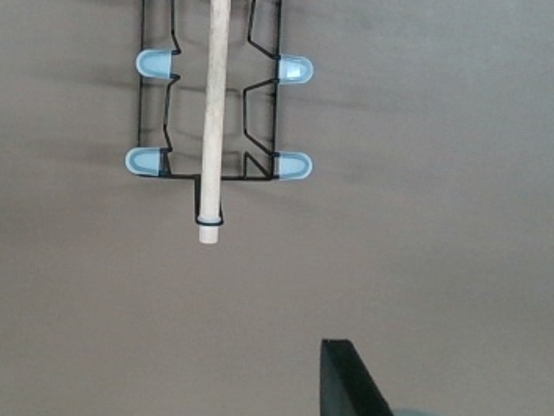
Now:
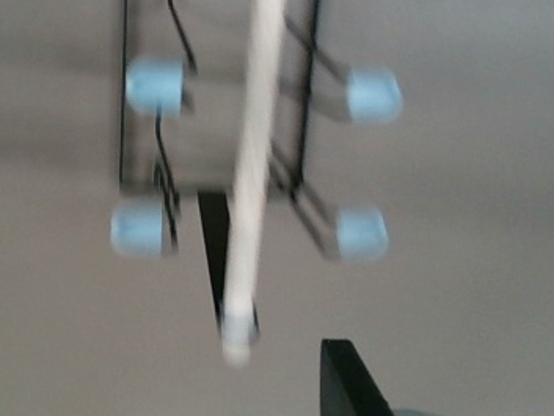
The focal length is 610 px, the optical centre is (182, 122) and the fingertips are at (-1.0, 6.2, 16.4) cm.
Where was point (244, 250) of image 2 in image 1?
[209, 163]
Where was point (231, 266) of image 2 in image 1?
[202, 180]
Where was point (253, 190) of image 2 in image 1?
[218, 125]
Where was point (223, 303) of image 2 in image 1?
[199, 212]
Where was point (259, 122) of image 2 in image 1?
[220, 79]
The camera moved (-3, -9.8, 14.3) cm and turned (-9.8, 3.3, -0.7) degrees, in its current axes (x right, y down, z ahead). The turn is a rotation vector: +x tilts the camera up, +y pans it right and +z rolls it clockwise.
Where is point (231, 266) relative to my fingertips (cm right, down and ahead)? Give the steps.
Match in image 1: (202, 180)
Lens distortion: small
Without the rotation = (202, 180) rotated by (9.8, -3.3, 0.7) degrees = (167, 75)
Shift in y = 75 - 266 = -191 px
Pixels from centre = 75 - 122 = -47 px
Depth = (focal length * move down - pixels from centre * move ahead) / shift = (610 * (-9.8) - (-47) * 14.3) / (-191) = (-5978 - (-672.1)) / (-191) = -5305.9 / (-191) = 27.8 cm
Right of the camera = (x - centre x) * depth / focal length = (231 - 182) * 27.8 / 610 = 2.2 cm
Down from the camera = (y - centre y) * depth / focal length = (266 - 122) * 27.8 / 610 = 6.6 cm
From the fingertips = (right, down, depth) - fingertips = (2.2, 6.6, 27.8) - (-1.0, 6.2, 16.4) = (3.2, 0.4, 11.4) cm
Would the fingertips close on that exact spot? no
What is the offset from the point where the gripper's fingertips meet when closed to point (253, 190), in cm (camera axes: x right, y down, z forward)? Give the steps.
Match in image 1: (218, 125)
Lens distortion: small
Without the rotation = (218, 125) rotated by (9.8, -3.3, 0.7) degrees = (184, 20)
Shift in y = 20 - 190 = -170 px
Pixels from centre = 20 - 122 = -102 px
Depth = (focal length * move down - pixels from centre * move ahead) / shift = (610 * (-9.8) - (-102) * 14.3) / (-170) = (-5978 - (-1458.6)) / (-170) = -4519.4 / (-170) = 26.6 cm
Right of the camera = (x - centre x) * depth / focal length = (253 - 182) * 26.6 / 610 = 3.1 cm
Down from the camera = (y - centre y) * depth / focal length = (190 - 122) * 26.6 / 610 = 3.0 cm
From the fingertips = (right, down, depth) - fingertips = (3.1, 3.0, 26.6) - (-1.0, 6.2, 16.4) = (4.1, -3.2, 10.2) cm
Would the fingertips close on that exact spot? no
